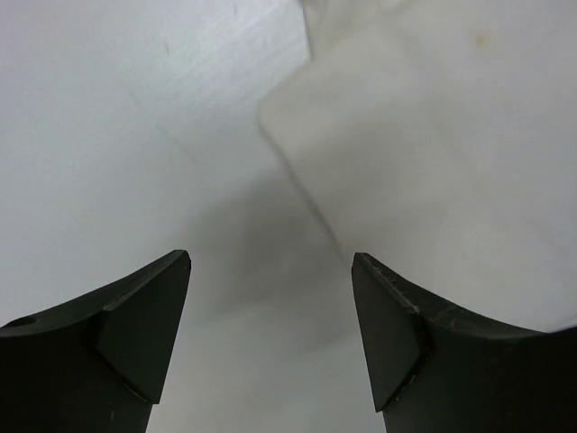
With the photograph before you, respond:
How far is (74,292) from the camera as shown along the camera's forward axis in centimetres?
24.2

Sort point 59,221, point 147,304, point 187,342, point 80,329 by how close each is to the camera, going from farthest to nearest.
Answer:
point 187,342
point 59,221
point 147,304
point 80,329

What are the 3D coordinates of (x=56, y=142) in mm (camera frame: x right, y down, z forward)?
(-135, -46, 210)

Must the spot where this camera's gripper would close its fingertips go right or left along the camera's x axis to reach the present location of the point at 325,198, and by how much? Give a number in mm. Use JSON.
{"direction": "right", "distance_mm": 33}

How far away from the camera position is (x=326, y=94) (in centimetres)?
20.4

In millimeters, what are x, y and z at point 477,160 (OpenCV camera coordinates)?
(121, -37, 217)

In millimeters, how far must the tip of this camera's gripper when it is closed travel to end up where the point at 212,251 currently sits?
93

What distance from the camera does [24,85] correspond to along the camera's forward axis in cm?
20.0

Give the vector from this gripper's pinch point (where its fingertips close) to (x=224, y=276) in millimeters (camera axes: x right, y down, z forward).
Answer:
(-33, 21, 90)

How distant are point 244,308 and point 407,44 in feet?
0.632

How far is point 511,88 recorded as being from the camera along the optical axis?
20.3 centimetres

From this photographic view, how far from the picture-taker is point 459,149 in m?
0.214

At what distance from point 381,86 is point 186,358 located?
22.7 centimetres

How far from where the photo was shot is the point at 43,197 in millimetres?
221

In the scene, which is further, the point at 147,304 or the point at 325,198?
the point at 325,198

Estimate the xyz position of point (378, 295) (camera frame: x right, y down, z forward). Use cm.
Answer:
(3.0, 2.3, 10.9)

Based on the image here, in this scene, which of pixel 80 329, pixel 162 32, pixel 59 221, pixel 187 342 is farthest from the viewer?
pixel 187 342

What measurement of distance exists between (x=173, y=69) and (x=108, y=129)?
5.3 cm

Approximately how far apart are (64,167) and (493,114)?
0.855 feet

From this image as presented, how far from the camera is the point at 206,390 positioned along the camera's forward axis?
0.269m

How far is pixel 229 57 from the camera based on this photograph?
19.7 centimetres

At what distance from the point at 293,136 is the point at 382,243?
91 mm

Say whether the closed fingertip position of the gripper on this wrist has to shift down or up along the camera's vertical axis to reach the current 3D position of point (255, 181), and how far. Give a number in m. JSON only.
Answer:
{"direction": "up", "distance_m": 0.040}

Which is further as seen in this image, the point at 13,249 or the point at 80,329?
the point at 13,249

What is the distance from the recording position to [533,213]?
227mm

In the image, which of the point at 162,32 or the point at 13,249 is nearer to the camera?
the point at 162,32

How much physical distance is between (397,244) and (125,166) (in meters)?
0.179
